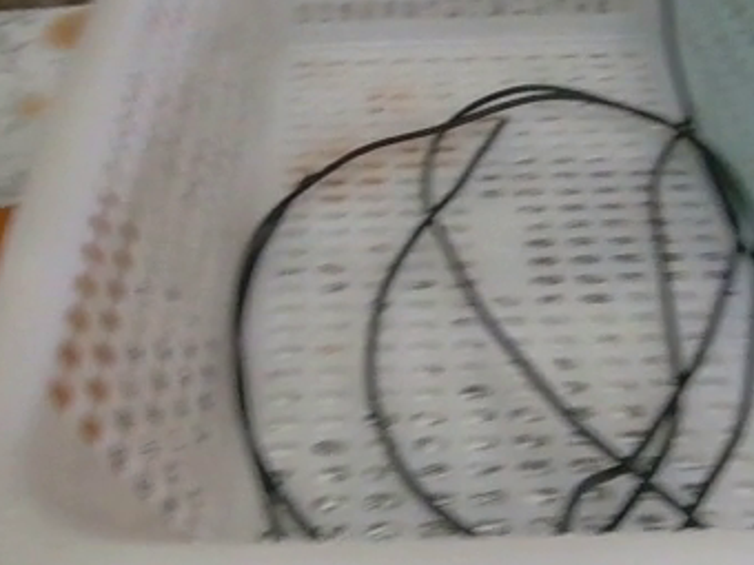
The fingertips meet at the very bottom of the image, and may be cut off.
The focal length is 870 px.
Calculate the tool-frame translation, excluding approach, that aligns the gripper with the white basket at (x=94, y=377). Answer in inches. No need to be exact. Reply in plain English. The sideways and vertical offset from the gripper's axis to the white basket at (x=94, y=377) is 3 in to the left and 2 in down.
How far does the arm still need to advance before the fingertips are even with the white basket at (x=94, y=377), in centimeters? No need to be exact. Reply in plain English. The forward distance from the fingertips along the gripper's pointing direction to the white basket at (x=94, y=377) is 10 cm.
